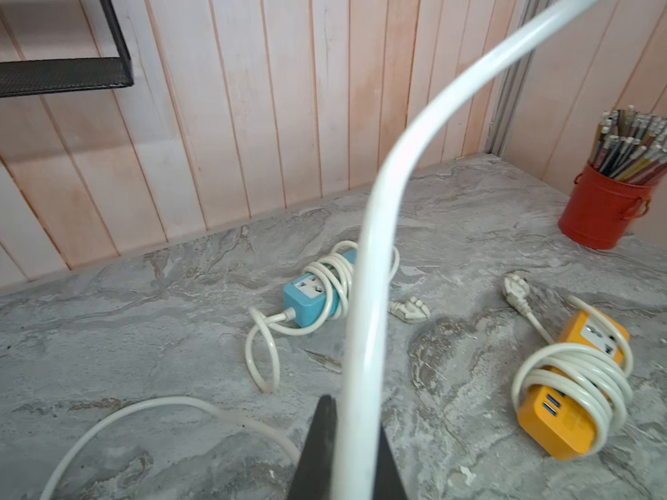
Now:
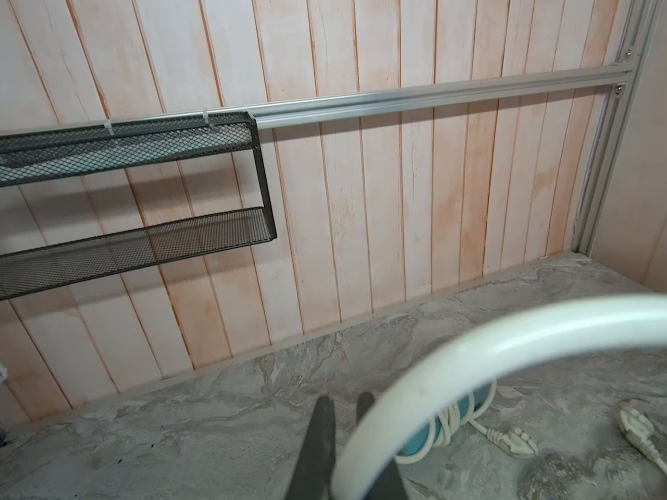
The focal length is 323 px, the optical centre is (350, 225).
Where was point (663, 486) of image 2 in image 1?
[529, 334]
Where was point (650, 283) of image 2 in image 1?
[547, 180]
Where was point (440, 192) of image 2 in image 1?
[358, 74]
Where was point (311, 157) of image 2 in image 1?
[194, 4]
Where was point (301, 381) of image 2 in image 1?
[198, 273]
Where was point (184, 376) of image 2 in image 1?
[55, 277]
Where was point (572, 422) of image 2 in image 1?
[464, 291]
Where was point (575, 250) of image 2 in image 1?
[488, 151]
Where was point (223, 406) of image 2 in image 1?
[104, 302]
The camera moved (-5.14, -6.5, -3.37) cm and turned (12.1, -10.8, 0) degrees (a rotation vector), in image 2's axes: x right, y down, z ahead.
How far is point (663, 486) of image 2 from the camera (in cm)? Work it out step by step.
Same point in image 1: (529, 334)
Lens distortion: small, but non-square pixels can throw off triangulation
Depth ≈ 35.6 cm
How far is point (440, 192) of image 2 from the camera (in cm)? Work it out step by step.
Same point in image 1: (358, 74)
Lens distortion: small, but non-square pixels can throw off triangulation
Depth ≈ 62.1 cm
